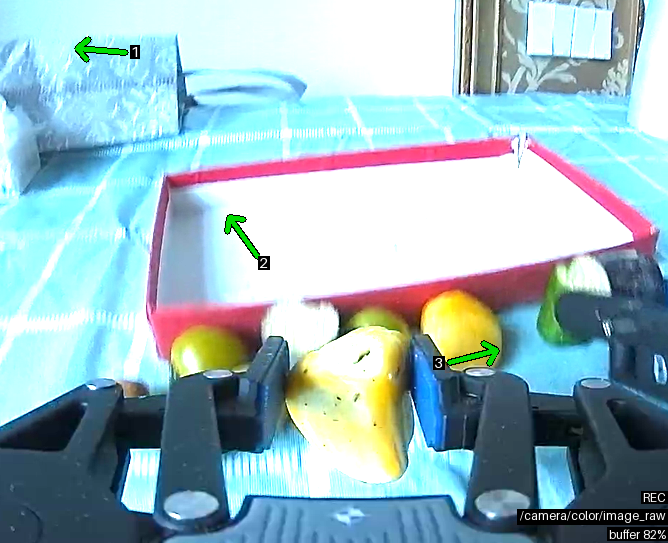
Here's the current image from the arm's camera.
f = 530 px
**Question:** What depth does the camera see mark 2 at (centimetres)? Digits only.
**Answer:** 40.0

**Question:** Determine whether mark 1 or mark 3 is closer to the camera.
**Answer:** mark 3

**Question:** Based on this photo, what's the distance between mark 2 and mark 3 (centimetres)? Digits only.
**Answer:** 23.0

